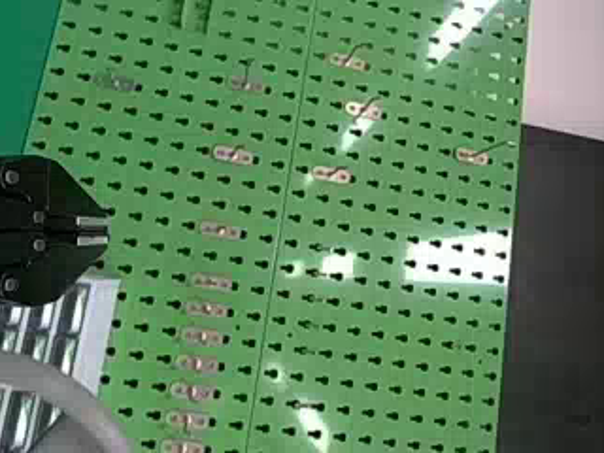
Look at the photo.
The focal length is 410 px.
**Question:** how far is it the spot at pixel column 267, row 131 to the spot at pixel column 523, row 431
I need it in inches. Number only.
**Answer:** 33.6

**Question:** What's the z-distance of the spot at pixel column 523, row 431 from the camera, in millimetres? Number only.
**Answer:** 925

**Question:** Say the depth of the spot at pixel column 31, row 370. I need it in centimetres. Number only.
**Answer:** 24.4

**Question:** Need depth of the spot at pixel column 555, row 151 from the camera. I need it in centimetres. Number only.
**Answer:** 101.5

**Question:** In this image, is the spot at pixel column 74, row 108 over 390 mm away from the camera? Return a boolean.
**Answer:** True

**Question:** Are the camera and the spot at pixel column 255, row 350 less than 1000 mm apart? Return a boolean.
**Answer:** True

